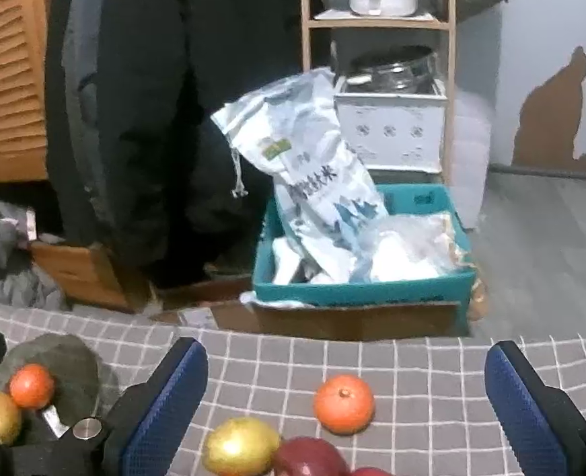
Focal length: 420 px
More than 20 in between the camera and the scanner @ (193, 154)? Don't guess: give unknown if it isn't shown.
unknown
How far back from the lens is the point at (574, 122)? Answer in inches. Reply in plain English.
From the look of it, the point at (574, 122) is 54.8 in from the camera.
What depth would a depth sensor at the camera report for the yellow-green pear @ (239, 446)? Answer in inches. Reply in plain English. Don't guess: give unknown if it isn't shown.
The yellow-green pear @ (239, 446) has a depth from the camera of 13.8 in.
